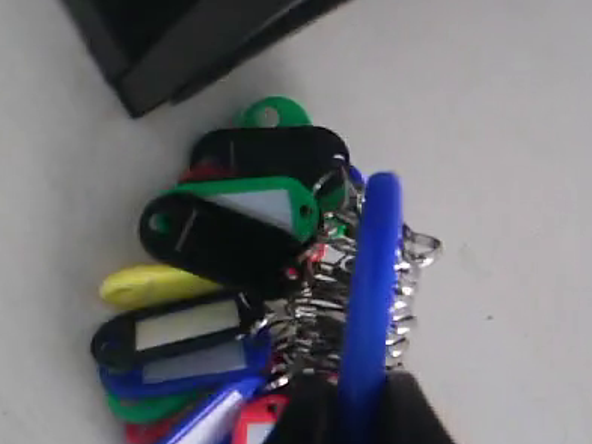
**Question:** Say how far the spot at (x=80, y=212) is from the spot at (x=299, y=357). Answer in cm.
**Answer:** About 7.3 cm

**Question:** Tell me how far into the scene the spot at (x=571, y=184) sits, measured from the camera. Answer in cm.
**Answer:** About 28.3 cm

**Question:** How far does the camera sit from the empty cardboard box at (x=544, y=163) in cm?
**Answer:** Not in frame

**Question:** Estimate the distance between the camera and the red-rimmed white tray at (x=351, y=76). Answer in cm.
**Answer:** Not in view

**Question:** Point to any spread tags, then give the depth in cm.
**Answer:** (x=204, y=322), 19.7 cm

